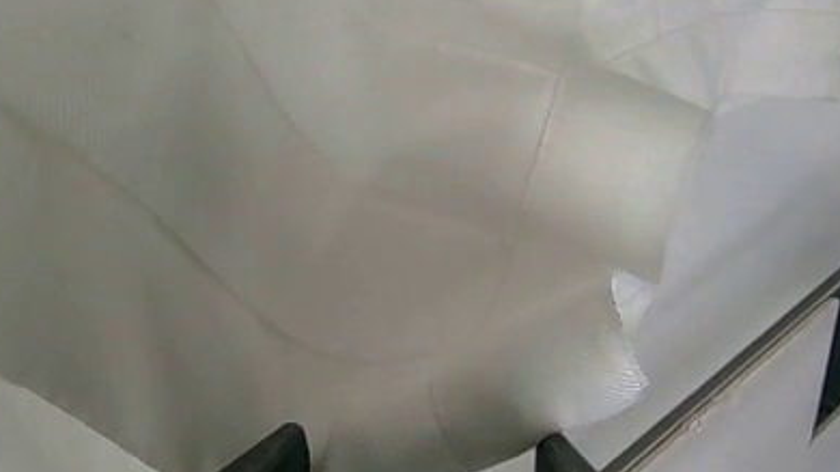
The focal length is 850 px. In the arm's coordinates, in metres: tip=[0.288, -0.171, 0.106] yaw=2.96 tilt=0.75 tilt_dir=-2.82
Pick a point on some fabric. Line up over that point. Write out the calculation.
Fabric: at (214, 130)
Where the gripper would land: (401, 427)
Error right in the picture ≈ 0.011 m, after correcting for the viewing angle (in raw pixels, the point is left of the landing spot)
Error up in the picture ≈ 0.030 m
Picture right, in the arm's axes = (cos(yaw), sin(yaw)) = (cos(2.96), sin(2.96)) = (-0.984, 0.181)
Picture up, in the arm's axes = (-sin(yaw), cos(yaw)) = (-0.181, -0.984)
Move = error right * picture right + error up * picture up = 0.011 * (-0.984, 0.181) + 0.030 * (-0.181, -0.984) = (-0.016, -0.028) m
Goal = tip + move = (0.288, -0.171) + (-0.016, -0.028) = (0.272, -0.199) m
Length of the move = sqrt((-0.016)^2 + (-0.028)^2) = 0.032 m
Lined up already (within 0.02 m)? 0.032 >= 0.02, so no
